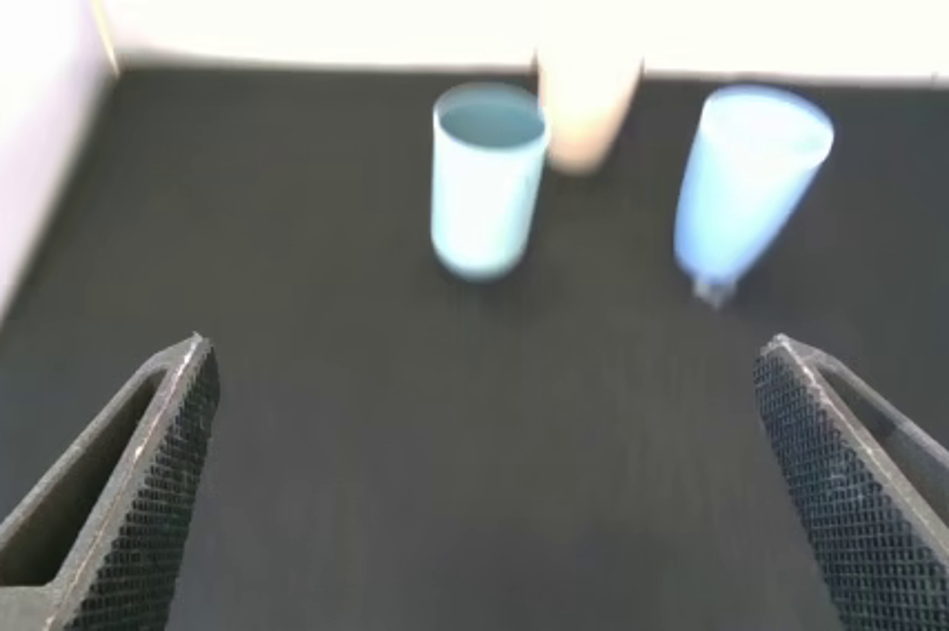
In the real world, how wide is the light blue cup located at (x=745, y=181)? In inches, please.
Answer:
approx. 2.7 inches
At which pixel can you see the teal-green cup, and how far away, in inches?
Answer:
(x=487, y=181), 17.2 inches
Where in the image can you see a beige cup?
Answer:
(x=590, y=107)
